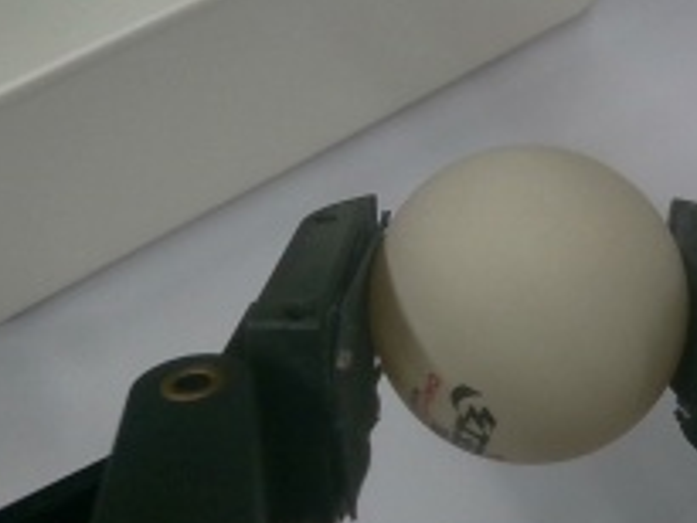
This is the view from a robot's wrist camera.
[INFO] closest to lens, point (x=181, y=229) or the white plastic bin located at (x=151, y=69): The white plastic bin located at (x=151, y=69)
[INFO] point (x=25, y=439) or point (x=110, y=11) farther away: Point (x=110, y=11)
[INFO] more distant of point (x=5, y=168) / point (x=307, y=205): Point (x=307, y=205)
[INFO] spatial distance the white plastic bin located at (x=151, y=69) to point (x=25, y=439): 12.4cm
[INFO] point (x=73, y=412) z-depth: 24.5cm
